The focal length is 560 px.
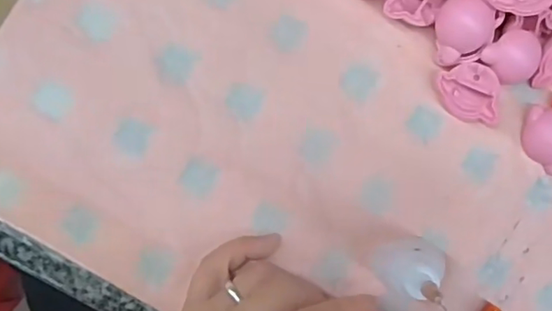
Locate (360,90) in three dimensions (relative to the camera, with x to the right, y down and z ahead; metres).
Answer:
(0.045, -0.033, 0.292)

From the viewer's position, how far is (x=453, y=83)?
280 mm

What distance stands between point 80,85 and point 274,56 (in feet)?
0.310

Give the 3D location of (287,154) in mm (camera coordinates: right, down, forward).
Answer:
(7, 0, 292)

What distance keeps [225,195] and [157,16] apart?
0.304 ft

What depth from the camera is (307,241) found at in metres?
0.291

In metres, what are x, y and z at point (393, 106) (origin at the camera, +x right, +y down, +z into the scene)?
(0.062, -0.025, 0.291)

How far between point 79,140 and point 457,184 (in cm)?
19.2

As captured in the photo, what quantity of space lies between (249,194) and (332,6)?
105mm

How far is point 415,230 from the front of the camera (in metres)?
0.288

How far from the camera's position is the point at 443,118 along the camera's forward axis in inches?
11.33

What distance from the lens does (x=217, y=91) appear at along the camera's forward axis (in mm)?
296

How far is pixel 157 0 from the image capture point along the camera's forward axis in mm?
298

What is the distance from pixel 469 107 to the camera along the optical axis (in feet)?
0.925

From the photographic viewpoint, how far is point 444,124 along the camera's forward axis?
0.288 m

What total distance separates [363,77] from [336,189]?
0.060 m

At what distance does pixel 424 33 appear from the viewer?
0.291 meters
